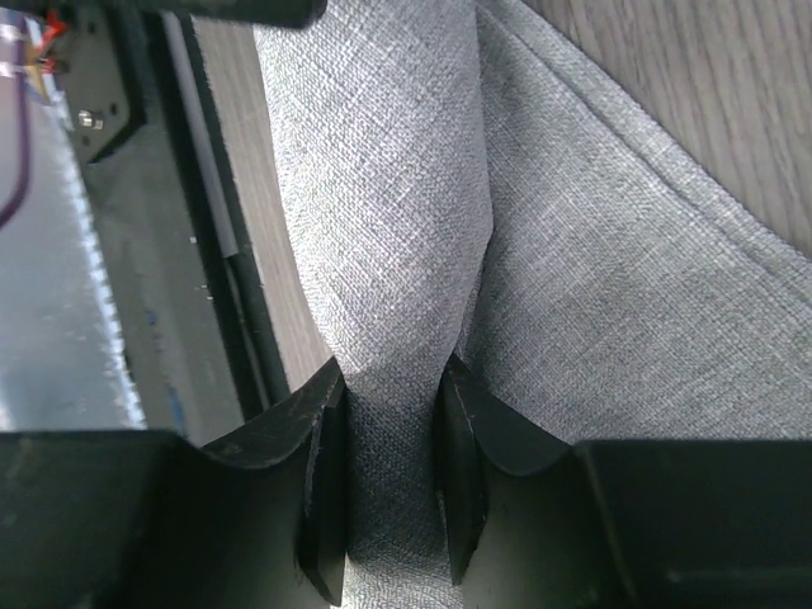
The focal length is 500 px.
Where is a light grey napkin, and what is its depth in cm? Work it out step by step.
Position in the image: (627, 305)
Opposite edges: (315, 316), (781, 242)
Apparent size = sqrt((781 - 315)^2 + (316 - 242)^2) = 472 px
True size ≈ 10.0 cm
Depth = focal length * true size / apparent size = 500 * 10.0 / 472 = 10.6 cm
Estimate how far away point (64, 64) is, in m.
0.27
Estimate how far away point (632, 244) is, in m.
0.11
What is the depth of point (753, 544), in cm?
3.0
